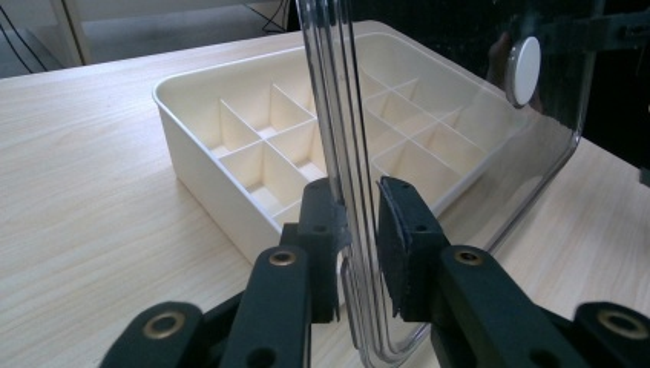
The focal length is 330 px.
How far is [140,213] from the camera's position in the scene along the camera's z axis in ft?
0.812

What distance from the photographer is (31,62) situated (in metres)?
1.127

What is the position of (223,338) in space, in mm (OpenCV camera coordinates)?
(-20, 31, 66)

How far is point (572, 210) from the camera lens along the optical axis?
36.7 centimetres

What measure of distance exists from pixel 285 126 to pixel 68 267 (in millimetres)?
202

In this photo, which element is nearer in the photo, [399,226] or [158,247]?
[399,226]

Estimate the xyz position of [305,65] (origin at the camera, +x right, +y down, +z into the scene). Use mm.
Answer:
(-20, -121, 336)

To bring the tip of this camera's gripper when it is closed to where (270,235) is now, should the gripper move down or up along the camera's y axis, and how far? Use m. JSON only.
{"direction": "down", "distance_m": 0.020}

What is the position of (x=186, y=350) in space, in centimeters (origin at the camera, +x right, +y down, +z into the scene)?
(-2.2, 2.6, 5.2)

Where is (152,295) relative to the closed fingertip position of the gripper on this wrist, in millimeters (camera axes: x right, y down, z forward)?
(-120, 63, 97)

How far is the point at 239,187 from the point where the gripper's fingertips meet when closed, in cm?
9.2

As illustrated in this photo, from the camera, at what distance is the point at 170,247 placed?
0.771 ft

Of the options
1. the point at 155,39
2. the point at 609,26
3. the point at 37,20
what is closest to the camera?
the point at 609,26

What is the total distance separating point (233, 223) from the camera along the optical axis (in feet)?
0.727

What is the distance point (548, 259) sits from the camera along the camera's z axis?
307 millimetres

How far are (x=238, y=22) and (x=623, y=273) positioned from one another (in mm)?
1926

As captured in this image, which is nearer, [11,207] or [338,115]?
[338,115]

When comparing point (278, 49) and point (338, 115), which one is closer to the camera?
point (338, 115)

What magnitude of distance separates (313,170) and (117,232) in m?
0.165

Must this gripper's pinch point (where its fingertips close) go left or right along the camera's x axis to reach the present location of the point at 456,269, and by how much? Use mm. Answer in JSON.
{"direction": "right", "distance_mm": 18}

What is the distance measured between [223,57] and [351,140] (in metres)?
0.406

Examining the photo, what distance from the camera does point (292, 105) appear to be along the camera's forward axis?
30.9 centimetres

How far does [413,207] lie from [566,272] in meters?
0.301

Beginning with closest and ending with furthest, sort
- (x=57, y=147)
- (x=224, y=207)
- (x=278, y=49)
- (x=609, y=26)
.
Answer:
(x=224, y=207)
(x=609, y=26)
(x=57, y=147)
(x=278, y=49)

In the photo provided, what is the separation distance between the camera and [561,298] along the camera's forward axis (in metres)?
0.281

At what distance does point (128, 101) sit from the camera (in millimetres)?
326

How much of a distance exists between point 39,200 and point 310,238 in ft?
0.845
